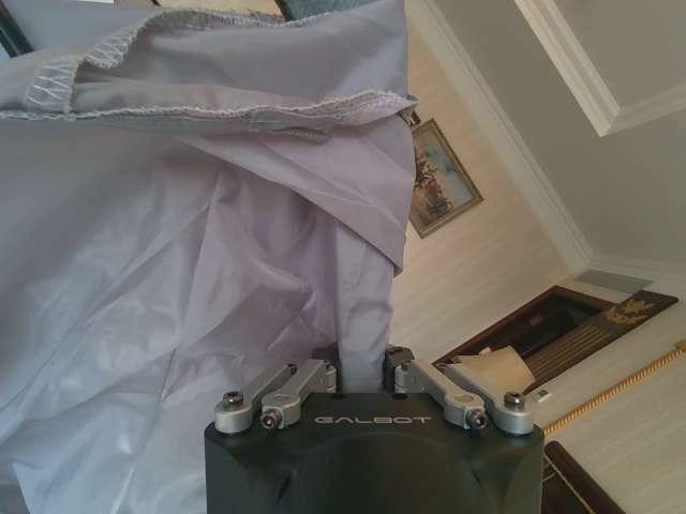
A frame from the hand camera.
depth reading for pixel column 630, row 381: 6.7 ft.
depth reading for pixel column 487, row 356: 7.9 ft.
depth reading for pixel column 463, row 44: 11.1 ft.
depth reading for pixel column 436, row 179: 11.7 ft.
